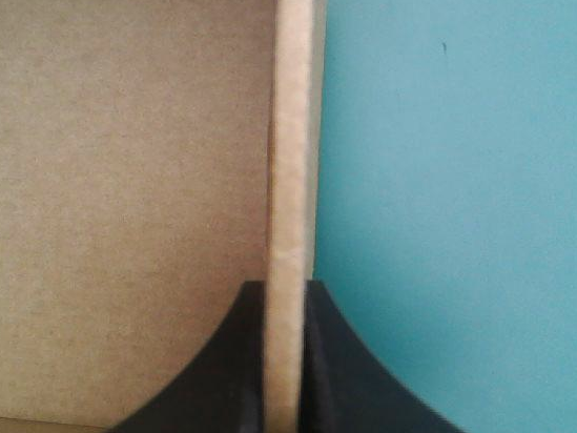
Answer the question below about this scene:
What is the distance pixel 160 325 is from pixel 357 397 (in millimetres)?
128

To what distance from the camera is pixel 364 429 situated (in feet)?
0.222

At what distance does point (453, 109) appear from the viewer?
0.665ft

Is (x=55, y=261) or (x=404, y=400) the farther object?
(x=55, y=261)

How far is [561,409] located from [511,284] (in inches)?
1.81

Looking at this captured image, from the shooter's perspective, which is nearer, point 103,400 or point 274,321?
point 274,321

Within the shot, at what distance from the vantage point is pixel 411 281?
20.0 centimetres

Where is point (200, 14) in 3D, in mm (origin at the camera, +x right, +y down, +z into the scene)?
(-32, -73, 184)

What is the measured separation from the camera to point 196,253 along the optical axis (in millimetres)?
189

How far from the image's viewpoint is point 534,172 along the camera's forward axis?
0.199 m

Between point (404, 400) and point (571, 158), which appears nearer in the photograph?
point (404, 400)

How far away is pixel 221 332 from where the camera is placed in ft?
0.311

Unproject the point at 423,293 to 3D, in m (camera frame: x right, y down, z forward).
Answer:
(0.051, 0.029, 0.200)

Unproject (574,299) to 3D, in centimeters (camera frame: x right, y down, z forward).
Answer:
(10.4, 3.0, 19.5)

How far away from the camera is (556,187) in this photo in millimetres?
198

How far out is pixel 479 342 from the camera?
0.197 meters

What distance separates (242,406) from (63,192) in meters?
0.146

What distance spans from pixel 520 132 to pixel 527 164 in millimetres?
12

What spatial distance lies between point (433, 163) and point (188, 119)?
9.5cm

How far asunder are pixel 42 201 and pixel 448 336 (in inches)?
6.26

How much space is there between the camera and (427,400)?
0.648 feet
